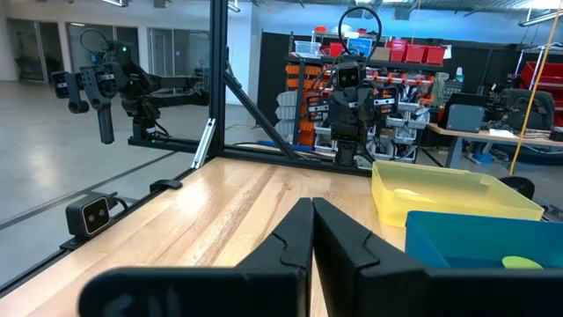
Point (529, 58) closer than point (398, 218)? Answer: No.
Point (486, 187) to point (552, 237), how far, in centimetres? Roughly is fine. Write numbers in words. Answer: Twenty-one centimetres.
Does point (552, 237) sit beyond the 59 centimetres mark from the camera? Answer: No.
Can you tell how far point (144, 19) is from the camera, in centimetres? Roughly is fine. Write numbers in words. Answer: Four hundred forty-three centimetres.
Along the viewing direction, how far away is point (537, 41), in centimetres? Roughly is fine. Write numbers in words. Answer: Three hundred ninety-nine centimetres.
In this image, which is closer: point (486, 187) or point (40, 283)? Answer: Point (40, 283).
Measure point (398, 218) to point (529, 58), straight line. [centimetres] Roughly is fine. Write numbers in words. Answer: Four hundred sixty-two centimetres.
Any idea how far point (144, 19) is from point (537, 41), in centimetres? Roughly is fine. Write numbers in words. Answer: Five hundred eighty-five centimetres.
